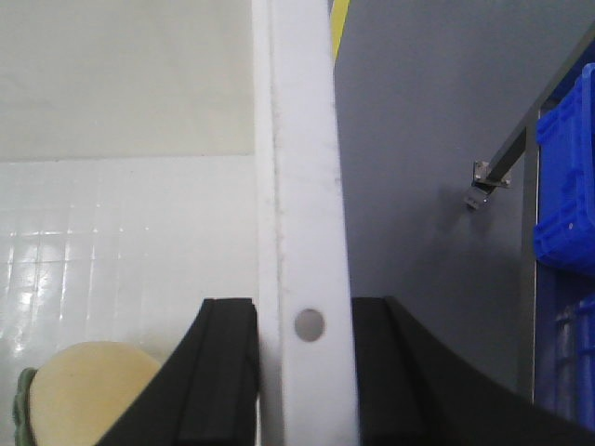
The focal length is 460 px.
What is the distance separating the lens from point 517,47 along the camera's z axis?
144.8 centimetres

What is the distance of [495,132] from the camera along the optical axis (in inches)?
52.76

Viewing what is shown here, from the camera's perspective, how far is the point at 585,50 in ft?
2.49

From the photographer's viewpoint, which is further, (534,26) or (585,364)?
(534,26)

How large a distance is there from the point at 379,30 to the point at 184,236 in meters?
1.33

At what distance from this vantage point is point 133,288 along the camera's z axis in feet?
1.02

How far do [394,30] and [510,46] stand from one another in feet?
1.20

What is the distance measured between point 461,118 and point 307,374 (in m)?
1.39

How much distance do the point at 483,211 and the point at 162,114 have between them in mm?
1164

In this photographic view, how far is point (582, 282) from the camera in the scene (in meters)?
0.70

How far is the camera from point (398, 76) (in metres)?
1.40

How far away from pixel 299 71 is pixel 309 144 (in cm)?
2.0

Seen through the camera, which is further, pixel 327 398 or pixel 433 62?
pixel 433 62

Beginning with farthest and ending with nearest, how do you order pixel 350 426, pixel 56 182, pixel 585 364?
pixel 585 364 > pixel 56 182 > pixel 350 426

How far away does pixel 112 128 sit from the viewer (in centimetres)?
27.8

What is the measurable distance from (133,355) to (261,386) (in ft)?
0.70

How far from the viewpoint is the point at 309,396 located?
0.273 feet

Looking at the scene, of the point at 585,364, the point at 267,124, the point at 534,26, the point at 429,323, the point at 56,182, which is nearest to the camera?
the point at 267,124

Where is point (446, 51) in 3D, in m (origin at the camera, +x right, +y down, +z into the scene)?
(0.465, -0.486, 1.438)

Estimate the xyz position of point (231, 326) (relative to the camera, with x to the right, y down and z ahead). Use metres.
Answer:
(-0.014, 0.025, 0.096)

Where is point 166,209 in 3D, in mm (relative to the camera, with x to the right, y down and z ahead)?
(-87, 1, 307)

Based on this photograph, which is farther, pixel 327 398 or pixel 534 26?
pixel 534 26

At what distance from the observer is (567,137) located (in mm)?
724
